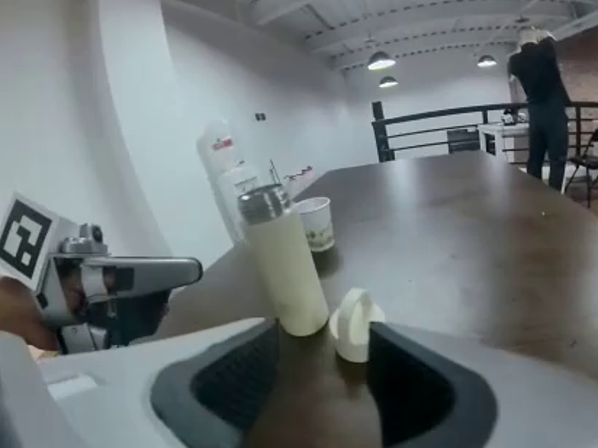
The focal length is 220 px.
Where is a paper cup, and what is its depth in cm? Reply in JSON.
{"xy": [315, 221], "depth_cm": 37.3}
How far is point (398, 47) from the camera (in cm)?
413.7
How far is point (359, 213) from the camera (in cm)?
53.7
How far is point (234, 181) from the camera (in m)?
1.718
